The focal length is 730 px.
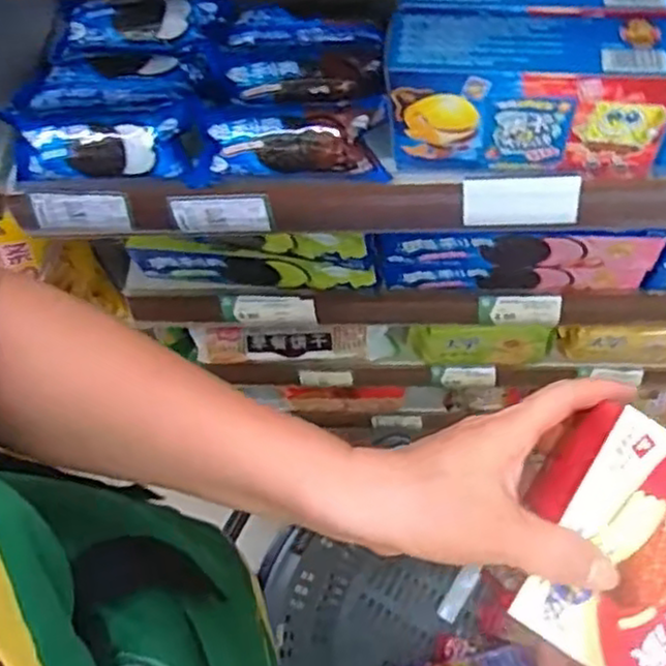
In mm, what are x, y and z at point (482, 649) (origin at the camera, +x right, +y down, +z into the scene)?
(231, 477, 1169)

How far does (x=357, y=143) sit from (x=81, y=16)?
0.20m

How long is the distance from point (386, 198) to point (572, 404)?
0.17 m

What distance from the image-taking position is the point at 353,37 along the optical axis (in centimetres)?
45.1

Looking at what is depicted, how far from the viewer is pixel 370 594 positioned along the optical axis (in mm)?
1286

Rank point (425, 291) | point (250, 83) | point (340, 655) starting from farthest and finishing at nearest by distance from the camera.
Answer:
point (340, 655), point (425, 291), point (250, 83)

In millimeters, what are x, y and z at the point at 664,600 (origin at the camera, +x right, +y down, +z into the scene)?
(147, 117, 330)

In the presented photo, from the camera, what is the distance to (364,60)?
431 mm

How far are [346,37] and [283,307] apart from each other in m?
0.26

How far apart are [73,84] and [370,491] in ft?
1.01

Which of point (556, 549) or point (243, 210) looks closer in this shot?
point (556, 549)

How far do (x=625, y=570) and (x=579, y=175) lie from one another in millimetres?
219

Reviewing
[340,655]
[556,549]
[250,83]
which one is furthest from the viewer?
[340,655]

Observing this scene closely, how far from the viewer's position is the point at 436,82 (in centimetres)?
36.9

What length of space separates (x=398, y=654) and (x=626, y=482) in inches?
40.50

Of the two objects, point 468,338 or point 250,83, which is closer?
point 250,83

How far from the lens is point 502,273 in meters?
0.58

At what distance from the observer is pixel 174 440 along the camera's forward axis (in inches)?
14.01

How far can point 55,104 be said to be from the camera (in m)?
0.46

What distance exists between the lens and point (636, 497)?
1.090 ft

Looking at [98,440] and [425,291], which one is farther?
[425,291]

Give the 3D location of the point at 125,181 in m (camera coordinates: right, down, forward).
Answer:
(-0.126, -0.094, 0.454)

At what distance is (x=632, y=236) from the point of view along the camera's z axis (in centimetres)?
50.9
